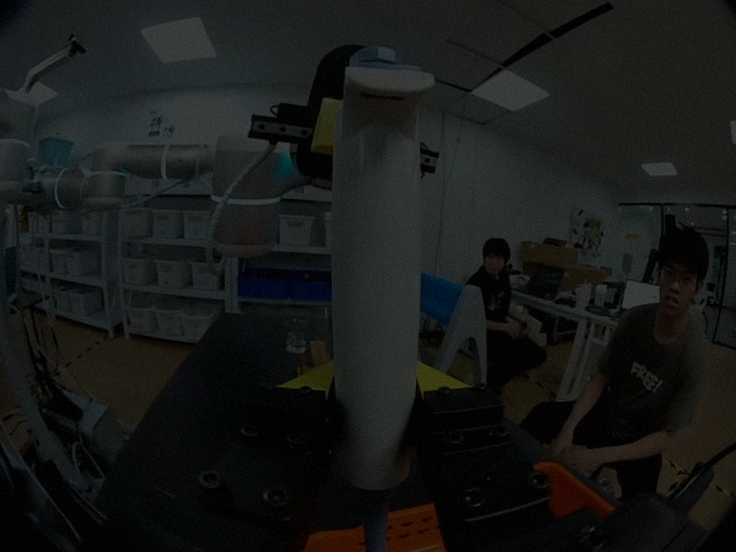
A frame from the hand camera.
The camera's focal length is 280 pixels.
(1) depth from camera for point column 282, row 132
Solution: It's roughly 16.3 centimetres from the lens.
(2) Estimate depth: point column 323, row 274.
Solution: 261.9 centimetres, roughly.
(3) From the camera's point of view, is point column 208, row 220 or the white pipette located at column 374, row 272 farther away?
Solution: Point column 208, row 220, by depth.
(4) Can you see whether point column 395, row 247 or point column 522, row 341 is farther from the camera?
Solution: It would be point column 522, row 341.
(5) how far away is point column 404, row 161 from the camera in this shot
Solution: I'd estimate 6.9 centimetres.
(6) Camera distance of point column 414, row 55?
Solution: It's about 174.7 centimetres away.
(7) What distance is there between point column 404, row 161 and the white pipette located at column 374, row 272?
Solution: Somewhere around 3.1 centimetres.
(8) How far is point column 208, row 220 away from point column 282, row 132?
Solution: The distance is about 222.0 centimetres.
